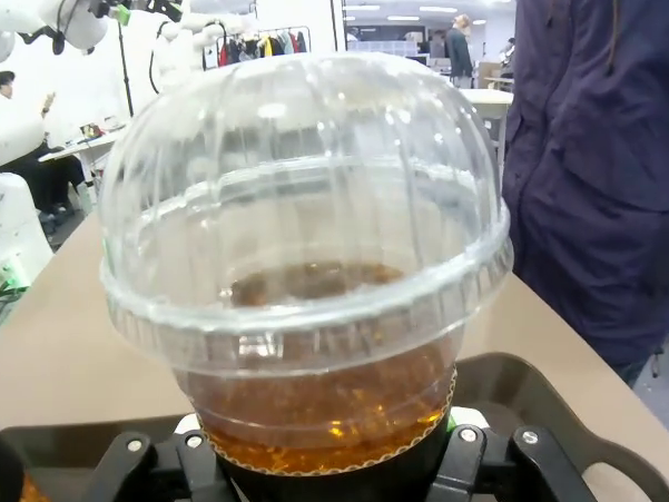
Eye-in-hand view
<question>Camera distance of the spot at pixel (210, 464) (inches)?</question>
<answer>3.4</answer>
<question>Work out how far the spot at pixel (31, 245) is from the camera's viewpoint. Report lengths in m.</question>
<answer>0.710</answer>
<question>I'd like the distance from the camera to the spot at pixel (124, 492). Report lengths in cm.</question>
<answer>7.4</answer>
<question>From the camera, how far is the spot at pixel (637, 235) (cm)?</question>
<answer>34.1</answer>
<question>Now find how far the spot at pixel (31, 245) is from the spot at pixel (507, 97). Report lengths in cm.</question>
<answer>224.9</answer>
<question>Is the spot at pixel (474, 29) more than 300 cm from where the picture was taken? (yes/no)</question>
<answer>Yes</answer>
